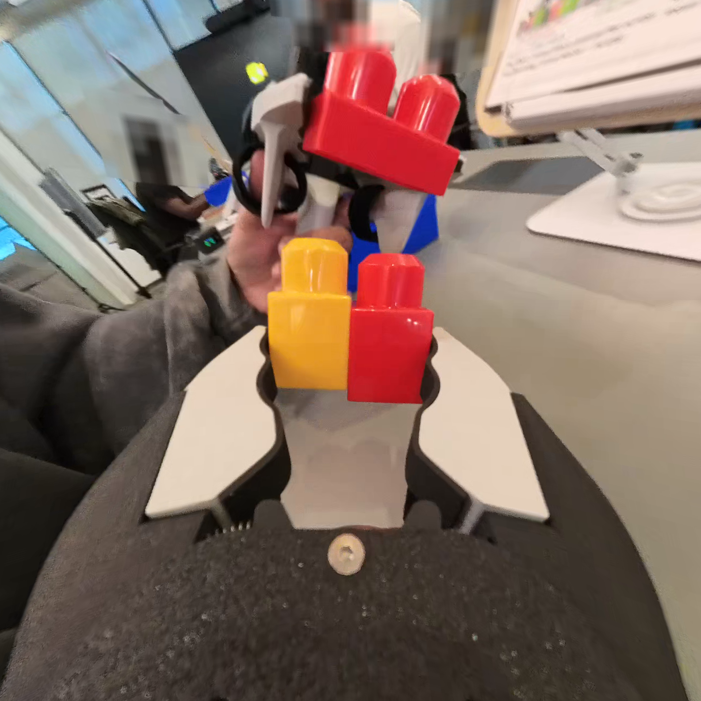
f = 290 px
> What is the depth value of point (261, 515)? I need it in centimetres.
5.8 centimetres
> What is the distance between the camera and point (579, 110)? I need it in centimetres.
23.0 centimetres
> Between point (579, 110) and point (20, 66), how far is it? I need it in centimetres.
572.2 centimetres
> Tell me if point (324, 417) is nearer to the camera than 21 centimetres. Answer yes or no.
no
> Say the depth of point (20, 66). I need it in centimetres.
326.3 centimetres
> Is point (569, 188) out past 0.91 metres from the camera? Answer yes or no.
no
